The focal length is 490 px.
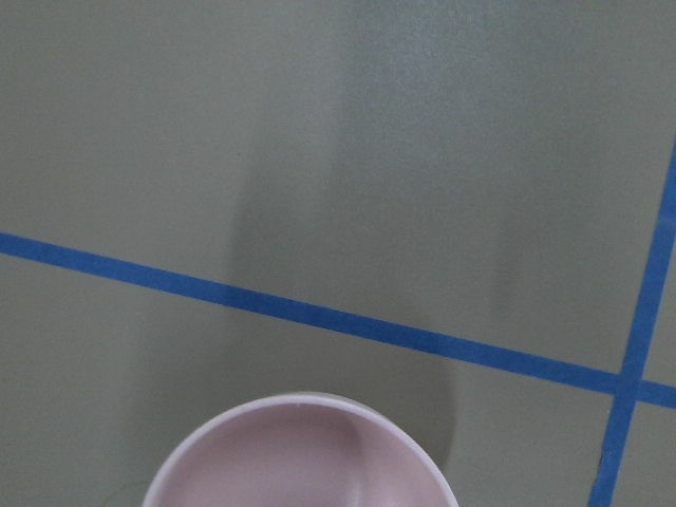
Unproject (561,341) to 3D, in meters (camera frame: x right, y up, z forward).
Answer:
(0.104, -0.042, 0.227)

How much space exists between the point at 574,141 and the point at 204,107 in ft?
0.58

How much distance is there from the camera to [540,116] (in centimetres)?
22.8

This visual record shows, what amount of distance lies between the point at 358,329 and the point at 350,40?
0.452 feet

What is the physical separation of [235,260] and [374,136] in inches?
3.52

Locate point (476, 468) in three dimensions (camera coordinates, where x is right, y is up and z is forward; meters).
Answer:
(0.065, -0.102, 0.229)

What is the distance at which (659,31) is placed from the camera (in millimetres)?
225

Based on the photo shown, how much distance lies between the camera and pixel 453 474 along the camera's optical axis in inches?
9.04

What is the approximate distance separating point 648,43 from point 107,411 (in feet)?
1.02

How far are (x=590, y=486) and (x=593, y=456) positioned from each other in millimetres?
14

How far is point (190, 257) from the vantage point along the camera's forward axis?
237mm

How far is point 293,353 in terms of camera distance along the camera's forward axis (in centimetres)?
23.4

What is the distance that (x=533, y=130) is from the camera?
0.23m

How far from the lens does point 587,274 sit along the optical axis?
0.742ft

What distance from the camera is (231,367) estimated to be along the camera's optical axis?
23.6 centimetres

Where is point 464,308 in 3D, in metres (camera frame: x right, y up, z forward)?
(0.059, -0.027, 0.229)

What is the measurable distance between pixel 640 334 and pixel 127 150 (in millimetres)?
259

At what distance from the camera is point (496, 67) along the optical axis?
0.23 metres
